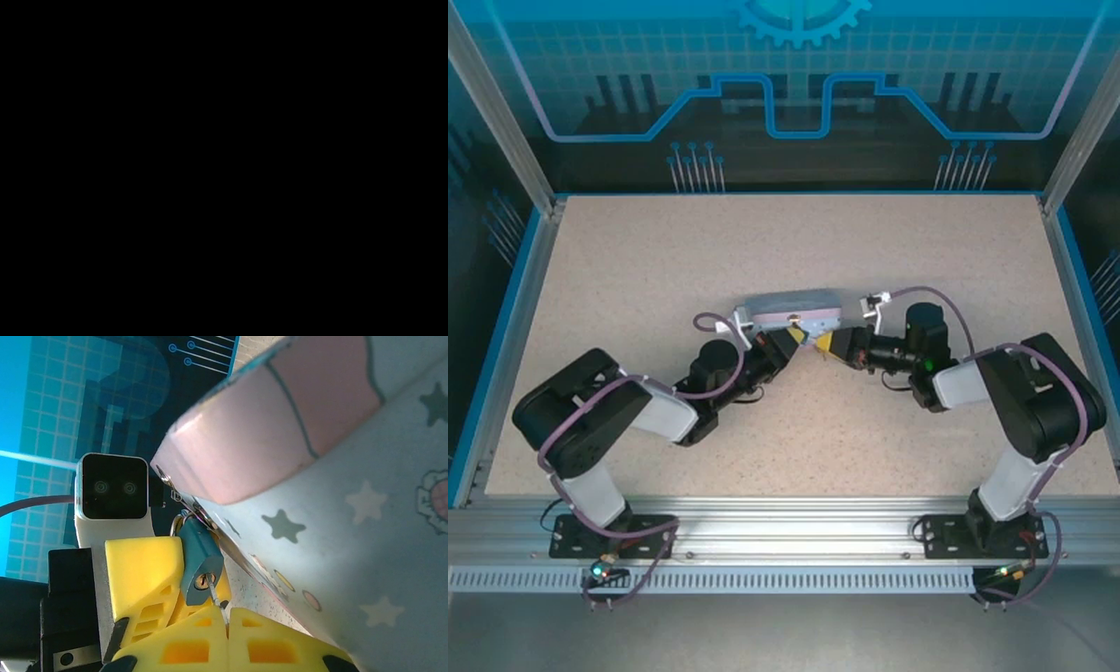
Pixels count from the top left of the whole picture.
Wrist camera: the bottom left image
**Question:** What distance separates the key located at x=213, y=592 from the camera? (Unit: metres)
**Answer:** 0.125

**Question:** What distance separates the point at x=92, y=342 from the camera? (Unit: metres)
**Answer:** 0.644

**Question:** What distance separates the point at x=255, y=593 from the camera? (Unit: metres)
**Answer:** 0.332

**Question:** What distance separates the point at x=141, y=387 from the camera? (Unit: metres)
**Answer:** 0.683

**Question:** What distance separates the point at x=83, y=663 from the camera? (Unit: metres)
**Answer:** 0.151

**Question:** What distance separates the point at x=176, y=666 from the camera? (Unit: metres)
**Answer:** 0.059

